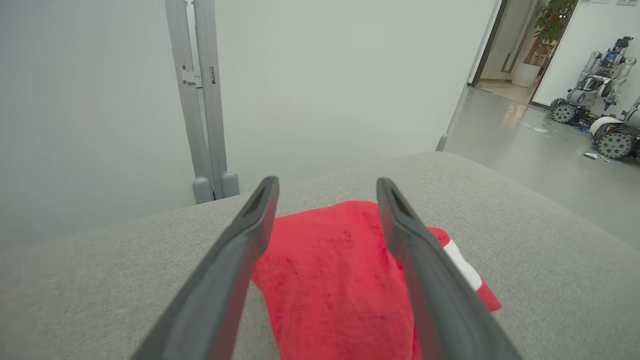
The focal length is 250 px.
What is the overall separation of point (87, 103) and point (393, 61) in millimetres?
743

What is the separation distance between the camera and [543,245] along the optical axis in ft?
1.163

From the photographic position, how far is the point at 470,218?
38.7 cm

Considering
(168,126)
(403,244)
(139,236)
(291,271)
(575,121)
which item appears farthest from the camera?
(575,121)

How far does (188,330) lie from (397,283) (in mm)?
131

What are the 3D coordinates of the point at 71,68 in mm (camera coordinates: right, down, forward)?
(-413, -172, 385)

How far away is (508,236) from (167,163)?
26.17 inches

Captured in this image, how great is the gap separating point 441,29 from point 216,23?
687 mm

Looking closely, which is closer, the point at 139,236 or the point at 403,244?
the point at 403,244

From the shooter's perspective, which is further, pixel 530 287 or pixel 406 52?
pixel 406 52

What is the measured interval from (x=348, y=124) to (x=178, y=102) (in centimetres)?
46.5

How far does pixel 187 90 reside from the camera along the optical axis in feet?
1.626

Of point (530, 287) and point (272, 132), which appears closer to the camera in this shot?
point (530, 287)

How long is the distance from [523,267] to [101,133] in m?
0.728

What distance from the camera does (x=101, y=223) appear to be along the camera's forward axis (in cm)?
52.6

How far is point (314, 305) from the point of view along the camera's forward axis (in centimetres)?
15.6

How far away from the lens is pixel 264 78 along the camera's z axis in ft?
1.847

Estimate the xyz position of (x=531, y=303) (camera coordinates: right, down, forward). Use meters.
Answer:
(0.242, 0.150, 0.264)

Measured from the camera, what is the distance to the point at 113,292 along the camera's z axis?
0.215 m

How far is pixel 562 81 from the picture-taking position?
9.957ft

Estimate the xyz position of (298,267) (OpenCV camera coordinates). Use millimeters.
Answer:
(-14, 67, 170)

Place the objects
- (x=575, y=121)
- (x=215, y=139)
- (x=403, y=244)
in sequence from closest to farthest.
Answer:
(x=403, y=244) → (x=215, y=139) → (x=575, y=121)

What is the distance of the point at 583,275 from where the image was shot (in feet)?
1.027
